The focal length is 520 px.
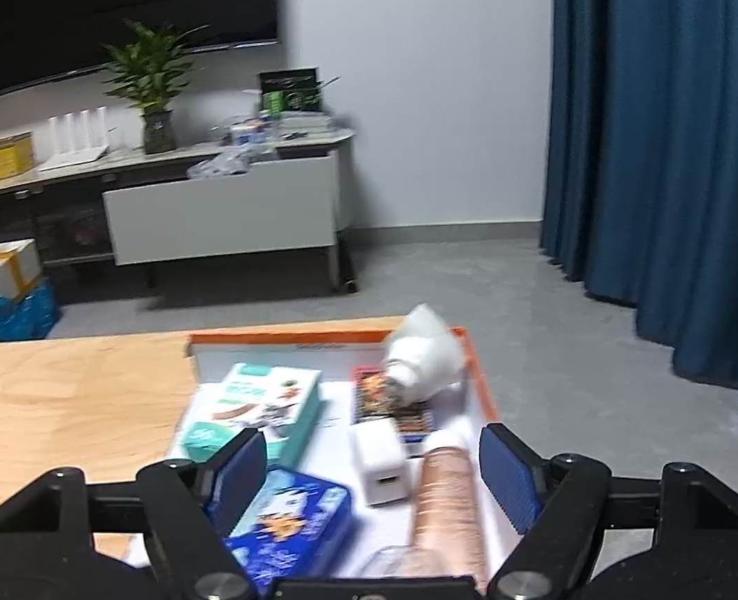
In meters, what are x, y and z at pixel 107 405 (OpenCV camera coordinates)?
(-0.229, 0.091, 0.407)

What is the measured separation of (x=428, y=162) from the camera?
69.46 inches

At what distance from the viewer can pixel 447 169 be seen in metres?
1.78

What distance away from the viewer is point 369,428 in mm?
312

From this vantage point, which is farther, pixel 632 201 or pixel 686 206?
pixel 632 201

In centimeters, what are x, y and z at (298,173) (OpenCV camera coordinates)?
(-17.5, -31.6, 126.2)

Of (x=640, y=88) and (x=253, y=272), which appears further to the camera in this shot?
(x=253, y=272)

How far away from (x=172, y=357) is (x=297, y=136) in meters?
1.06

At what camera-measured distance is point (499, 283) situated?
1.57m

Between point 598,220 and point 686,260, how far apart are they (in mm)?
343

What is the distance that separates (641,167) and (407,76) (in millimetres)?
818

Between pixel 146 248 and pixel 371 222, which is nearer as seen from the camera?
pixel 146 248

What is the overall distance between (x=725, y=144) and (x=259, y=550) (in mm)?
1099

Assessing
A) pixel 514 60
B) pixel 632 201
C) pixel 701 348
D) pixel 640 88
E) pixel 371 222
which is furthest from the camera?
pixel 371 222

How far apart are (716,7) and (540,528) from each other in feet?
4.12

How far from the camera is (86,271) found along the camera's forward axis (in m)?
1.72

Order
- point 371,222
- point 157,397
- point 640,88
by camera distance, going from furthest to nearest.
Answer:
point 371,222 > point 640,88 > point 157,397

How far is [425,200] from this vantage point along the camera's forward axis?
5.997ft

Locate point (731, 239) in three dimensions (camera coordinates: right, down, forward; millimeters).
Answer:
(764, -132, 897)

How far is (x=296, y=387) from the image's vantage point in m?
0.37

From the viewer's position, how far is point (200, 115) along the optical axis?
1.61 meters

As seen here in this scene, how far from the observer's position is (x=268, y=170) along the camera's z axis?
1249 millimetres

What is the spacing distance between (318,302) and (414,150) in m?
0.66
